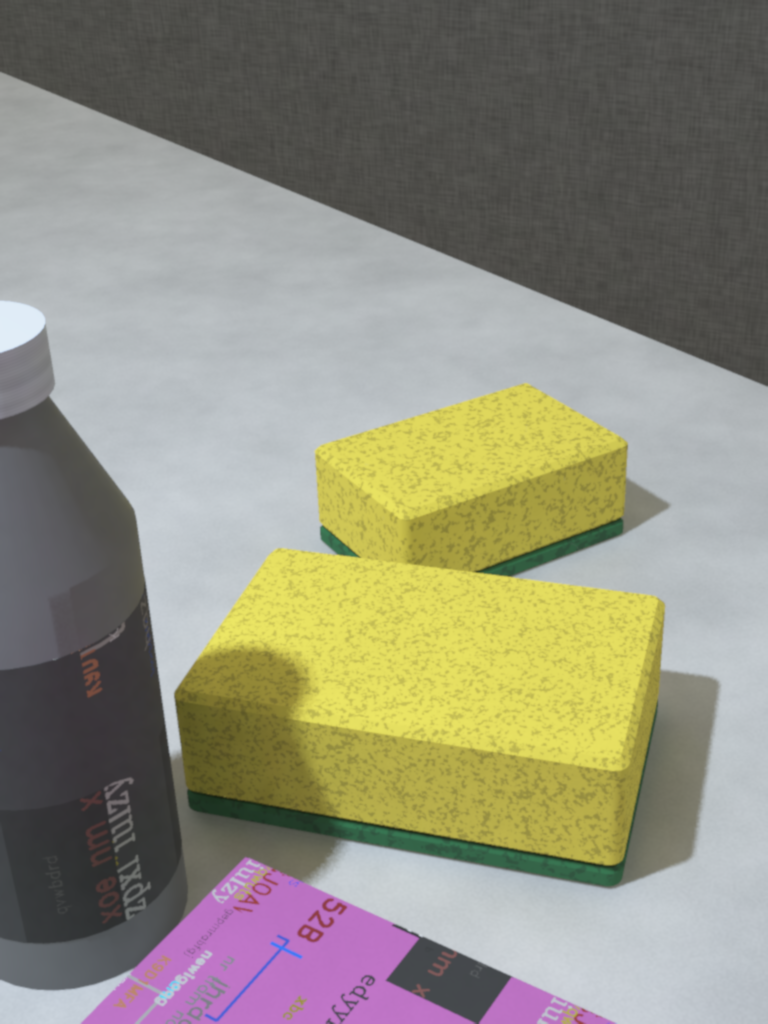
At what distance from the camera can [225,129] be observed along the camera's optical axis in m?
2.98

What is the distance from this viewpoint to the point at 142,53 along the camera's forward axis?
2.98 meters

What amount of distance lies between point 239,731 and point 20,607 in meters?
0.10

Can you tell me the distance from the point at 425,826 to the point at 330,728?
0.04 metres

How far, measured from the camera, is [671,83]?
99.34 inches

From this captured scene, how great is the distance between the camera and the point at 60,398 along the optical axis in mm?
604

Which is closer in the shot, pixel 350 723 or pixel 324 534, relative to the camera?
pixel 350 723

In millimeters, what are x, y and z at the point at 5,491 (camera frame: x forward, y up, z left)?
(273, 4, 72)

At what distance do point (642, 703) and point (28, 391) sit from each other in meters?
0.17

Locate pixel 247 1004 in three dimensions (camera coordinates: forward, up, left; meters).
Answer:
(0.275, -0.095, 0.026)

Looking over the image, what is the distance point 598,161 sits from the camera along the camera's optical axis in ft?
8.69

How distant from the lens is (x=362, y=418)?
577mm

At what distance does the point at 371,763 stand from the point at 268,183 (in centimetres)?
57.7

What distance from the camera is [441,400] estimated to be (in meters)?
0.59

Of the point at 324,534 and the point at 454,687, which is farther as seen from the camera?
the point at 324,534

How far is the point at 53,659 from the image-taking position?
0.28 meters

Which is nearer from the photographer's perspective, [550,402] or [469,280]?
[550,402]

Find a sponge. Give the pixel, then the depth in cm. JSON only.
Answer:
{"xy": [474, 485], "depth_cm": 44.9}
